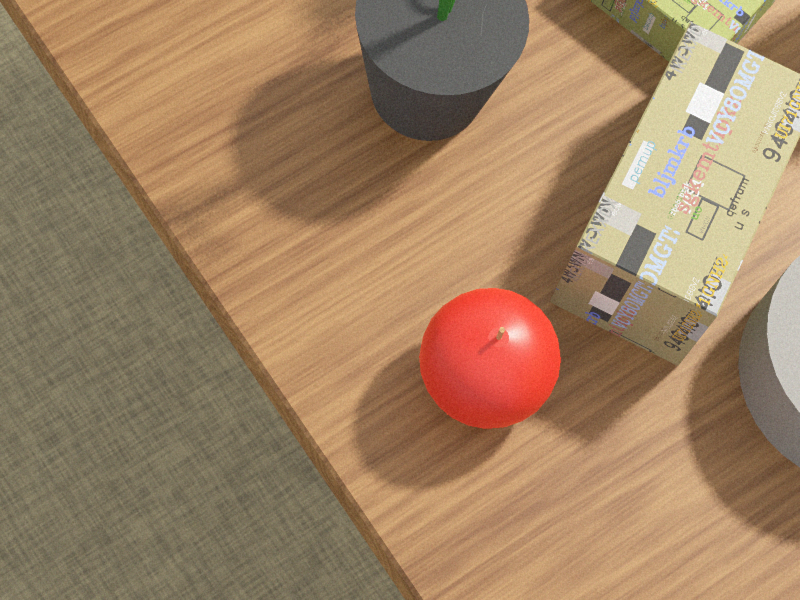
camera depth of point (793, 330) ... 0.762 m
point (717, 148) depth ... 0.763 m
range to the box at (685, 197) ... 0.753 m
point (140, 117) depth ... 0.824 m
point (565, 153) camera distance ... 0.837 m
